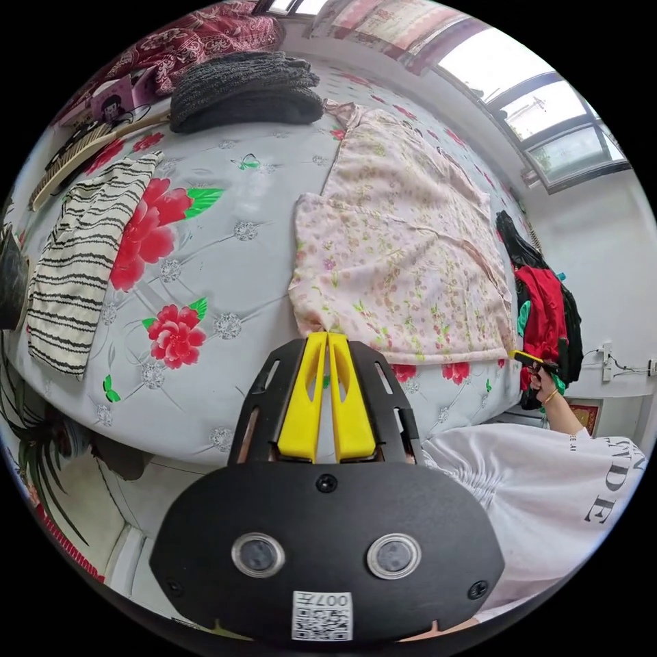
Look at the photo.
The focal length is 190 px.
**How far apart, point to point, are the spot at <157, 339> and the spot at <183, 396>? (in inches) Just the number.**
3

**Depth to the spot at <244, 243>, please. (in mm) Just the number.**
216

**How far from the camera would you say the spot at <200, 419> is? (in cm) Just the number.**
18

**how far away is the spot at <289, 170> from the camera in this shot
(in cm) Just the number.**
25

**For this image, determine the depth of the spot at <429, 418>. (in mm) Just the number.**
291

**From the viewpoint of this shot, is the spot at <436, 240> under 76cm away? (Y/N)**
Y

